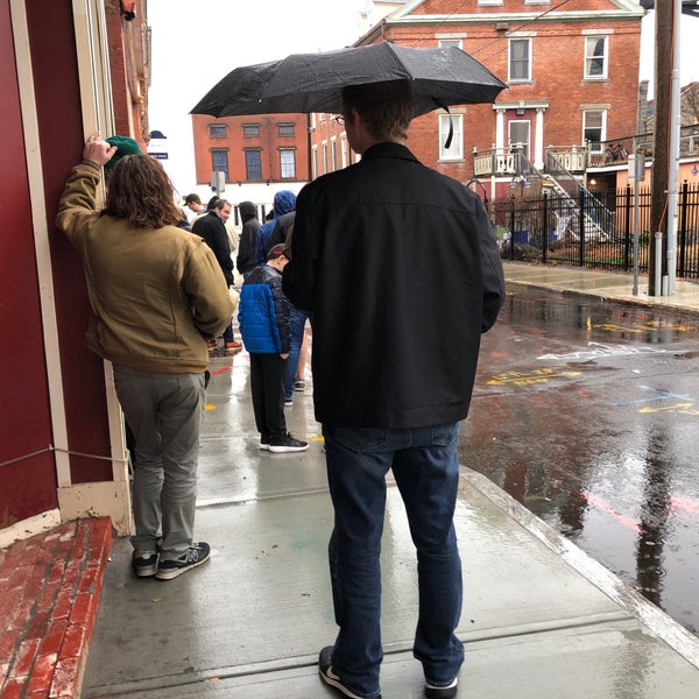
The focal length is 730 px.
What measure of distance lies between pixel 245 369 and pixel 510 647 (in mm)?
6298

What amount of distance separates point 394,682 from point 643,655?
3.28ft

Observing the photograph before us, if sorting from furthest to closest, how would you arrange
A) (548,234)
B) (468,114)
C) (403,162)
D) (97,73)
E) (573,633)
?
(468,114), (548,234), (97,73), (573,633), (403,162)

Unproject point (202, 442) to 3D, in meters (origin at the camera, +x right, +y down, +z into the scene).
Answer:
(-1.19, 0.75, 5.91)

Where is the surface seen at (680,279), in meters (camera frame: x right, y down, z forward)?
(8.01, -1.70, 17.64)

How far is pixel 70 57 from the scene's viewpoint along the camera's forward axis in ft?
11.3

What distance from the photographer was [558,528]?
4445mm

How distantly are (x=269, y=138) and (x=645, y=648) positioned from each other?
56058 mm

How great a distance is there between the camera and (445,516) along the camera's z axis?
2.48 m

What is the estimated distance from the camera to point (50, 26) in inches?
134

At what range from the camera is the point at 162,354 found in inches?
127

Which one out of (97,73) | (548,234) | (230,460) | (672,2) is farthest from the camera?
(548,234)

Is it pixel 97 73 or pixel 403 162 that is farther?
pixel 97 73

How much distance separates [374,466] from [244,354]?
7.59 m

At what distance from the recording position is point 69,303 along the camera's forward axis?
11.8ft

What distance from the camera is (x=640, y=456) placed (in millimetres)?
5672

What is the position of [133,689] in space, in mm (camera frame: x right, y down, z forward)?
(-791, 1244, 2672)

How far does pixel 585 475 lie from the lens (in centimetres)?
534

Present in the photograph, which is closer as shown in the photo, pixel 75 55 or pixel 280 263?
pixel 75 55

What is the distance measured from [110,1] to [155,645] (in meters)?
6.51

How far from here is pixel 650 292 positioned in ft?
48.8

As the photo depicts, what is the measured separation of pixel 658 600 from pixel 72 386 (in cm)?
309

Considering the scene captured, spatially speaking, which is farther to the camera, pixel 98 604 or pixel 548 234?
pixel 548 234
